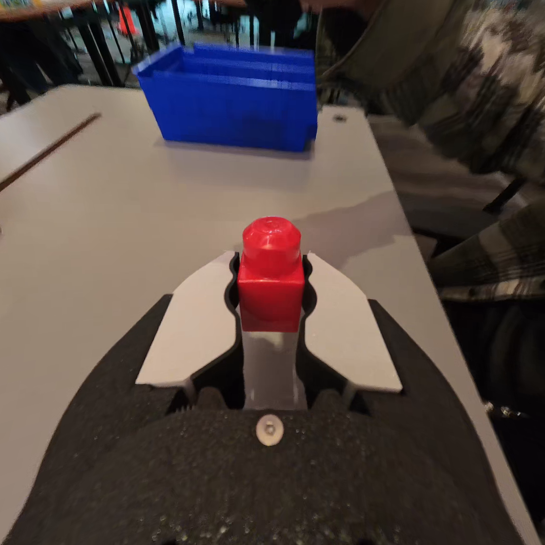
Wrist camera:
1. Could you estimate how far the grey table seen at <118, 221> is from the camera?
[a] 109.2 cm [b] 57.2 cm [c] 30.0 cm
c
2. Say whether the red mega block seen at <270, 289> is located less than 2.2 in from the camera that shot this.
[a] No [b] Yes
a
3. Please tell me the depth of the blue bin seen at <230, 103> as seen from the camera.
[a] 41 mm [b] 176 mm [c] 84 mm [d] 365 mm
d
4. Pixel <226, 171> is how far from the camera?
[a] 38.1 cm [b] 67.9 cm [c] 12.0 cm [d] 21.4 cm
a
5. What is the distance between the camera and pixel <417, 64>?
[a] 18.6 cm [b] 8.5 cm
a
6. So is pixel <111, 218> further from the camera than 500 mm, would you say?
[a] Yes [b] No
b
